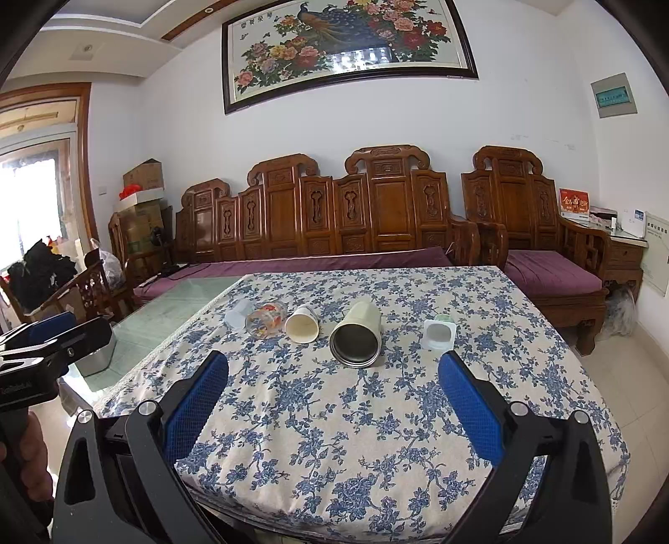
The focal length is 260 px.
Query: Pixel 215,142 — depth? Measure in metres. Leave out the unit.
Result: 1.677
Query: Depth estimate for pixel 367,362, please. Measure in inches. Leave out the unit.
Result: 17.6
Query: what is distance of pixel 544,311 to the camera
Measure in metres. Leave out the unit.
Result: 0.827
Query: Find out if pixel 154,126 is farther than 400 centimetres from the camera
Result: no
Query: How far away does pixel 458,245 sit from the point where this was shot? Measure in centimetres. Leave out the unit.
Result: 112.2
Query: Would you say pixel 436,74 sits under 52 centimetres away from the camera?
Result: no
